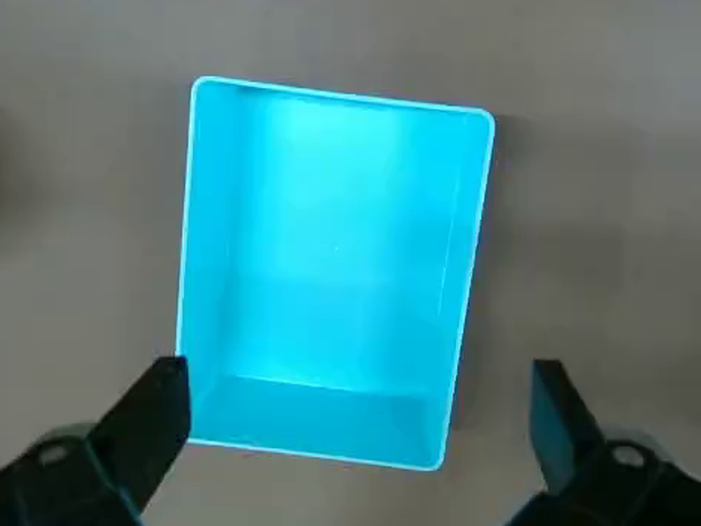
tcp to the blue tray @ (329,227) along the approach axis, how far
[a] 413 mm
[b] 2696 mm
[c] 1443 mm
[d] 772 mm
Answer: a
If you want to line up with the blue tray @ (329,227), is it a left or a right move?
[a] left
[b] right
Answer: a
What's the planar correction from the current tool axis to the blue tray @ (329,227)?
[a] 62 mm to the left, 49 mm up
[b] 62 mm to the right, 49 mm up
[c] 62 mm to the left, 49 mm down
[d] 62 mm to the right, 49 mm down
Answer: c
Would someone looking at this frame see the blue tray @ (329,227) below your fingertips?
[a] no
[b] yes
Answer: a
